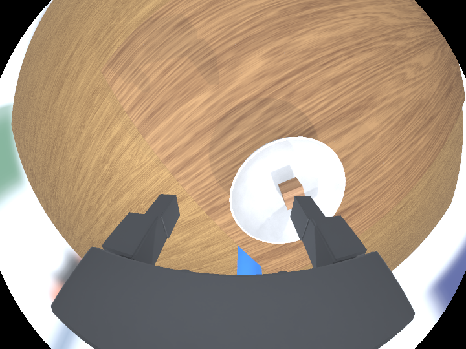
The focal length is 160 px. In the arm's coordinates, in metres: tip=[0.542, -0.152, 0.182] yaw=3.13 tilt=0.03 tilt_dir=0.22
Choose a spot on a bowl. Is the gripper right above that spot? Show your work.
Bowl: pixel (278, 167)
Where the gripper would land: (238, 151)
Offset right in the picture ≈ 0.072 m
Offset up in the picture ≈ -0.027 m
Picture right, in the arm's axes = (cos(yaw), sin(yaw)) = (cos(3.13), sin(3.13)) = (-1.000, 0.012)
Picture up, in the arm's axes = (-sin(yaw), cos(yaw)) = (-0.012, -1.000)
Move = offset right * picture right + offset up * picture up = 0.072 * (-1.000, 0.012) + (-0.027) * (-0.012, -1.000) = (-0.072, 0.028) m
Target = tip + move = (0.542, -0.152) + (-0.072, 0.028) = (0.470, -0.124) m
Length of the move = sqrt((-0.072)^2 + 0.028^2) = 0.077 m
Lined up (within 0.02 m)? 0.077 >= 0.02, so no
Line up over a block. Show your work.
Block: pixel (290, 191)
Where the gripper would land: (238, 151)
Offset right in the picture ≈ 0.088 m
Offset up in the picture ≈ -0.053 m
Picture right, in the arm's axes = (cos(yaw), sin(yaw)) = (cos(3.13), sin(3.13)) = (-1.000, 0.012)
Picture up, in the arm's axes = (-sin(yaw), cos(yaw)) = (-0.012, -1.000)
Move = offset right * picture right + offset up * picture up = 0.088 * (-1.000, 0.012) + (-0.053) * (-0.012, -1.000) = (-0.087, 0.054) m
Target = tip + move = (0.542, -0.152) + (-0.087, 0.054) = (0.455, -0.098) m
Length of the move = sqrt((-0.087)^2 + 0.054^2) = 0.102 m
Lined up already (within 0.02 m)? 0.102 >= 0.02, so no
